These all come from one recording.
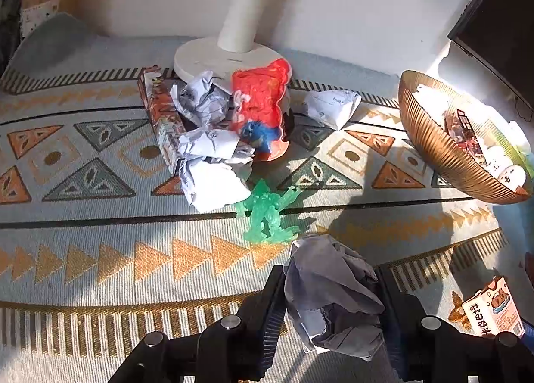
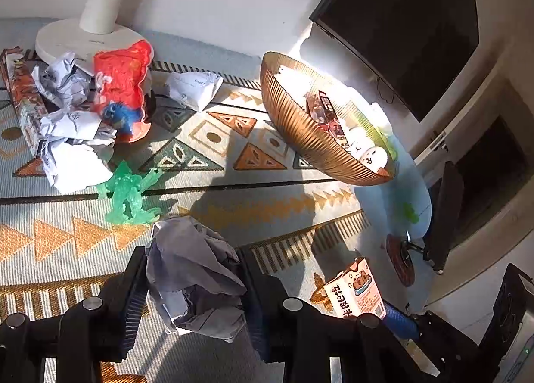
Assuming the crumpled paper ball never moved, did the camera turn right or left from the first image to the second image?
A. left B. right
B
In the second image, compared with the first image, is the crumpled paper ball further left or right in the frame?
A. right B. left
B
